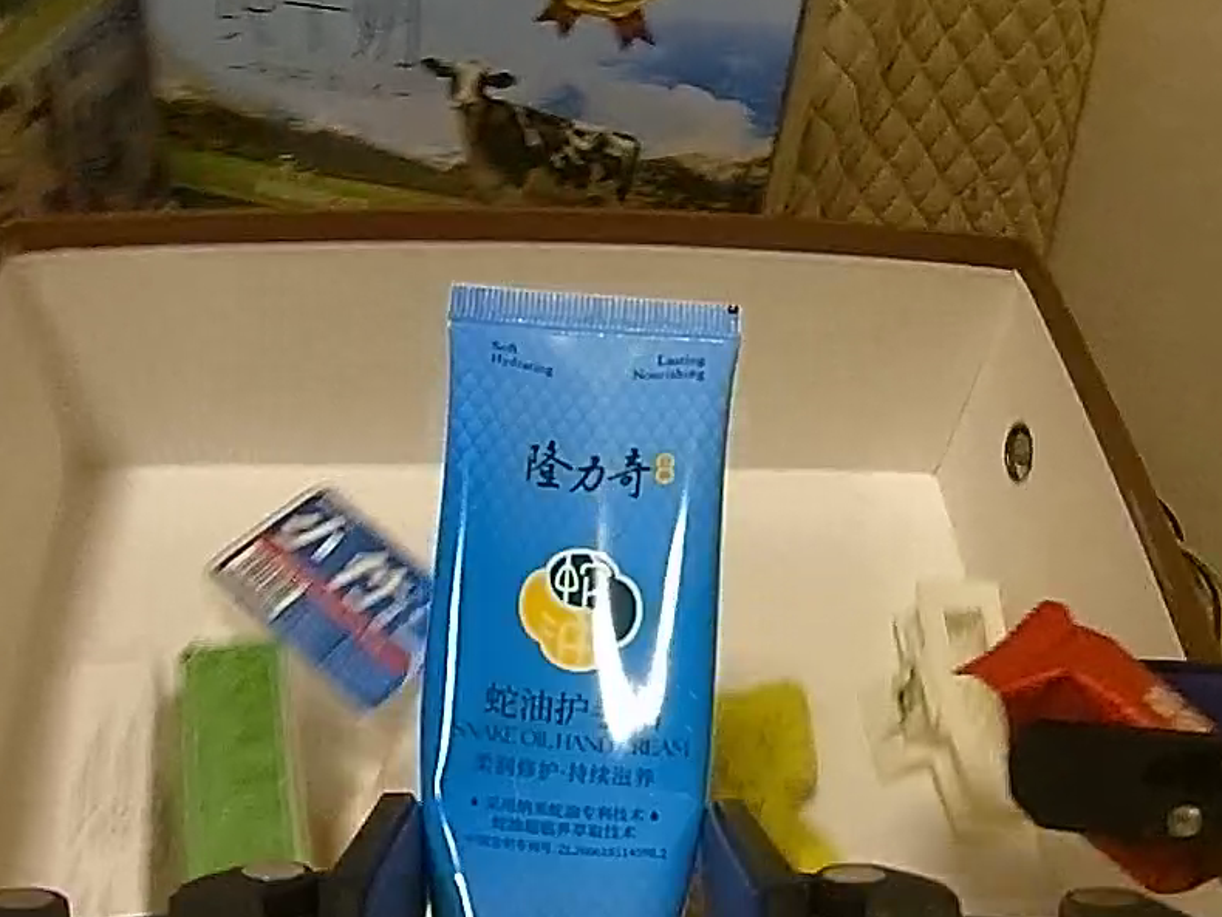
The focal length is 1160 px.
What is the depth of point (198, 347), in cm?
37.5
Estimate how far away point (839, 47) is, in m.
0.61
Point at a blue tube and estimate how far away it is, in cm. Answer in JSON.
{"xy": [587, 410], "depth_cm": 16.9}
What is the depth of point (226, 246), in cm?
34.3
